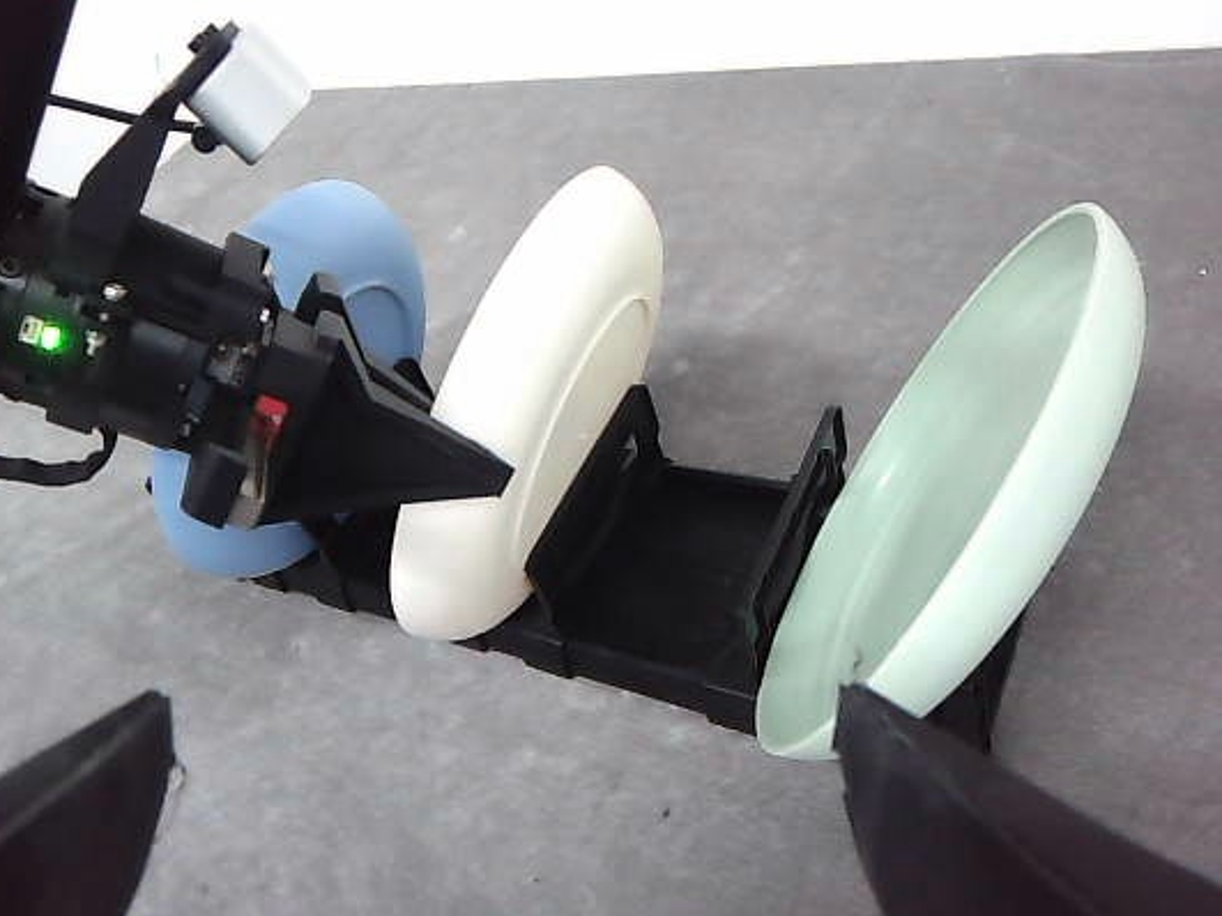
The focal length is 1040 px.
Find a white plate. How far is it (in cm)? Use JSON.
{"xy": [555, 348], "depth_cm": 35.5}
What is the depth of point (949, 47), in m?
0.668
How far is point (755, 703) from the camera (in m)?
0.395
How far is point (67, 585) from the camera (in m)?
0.633
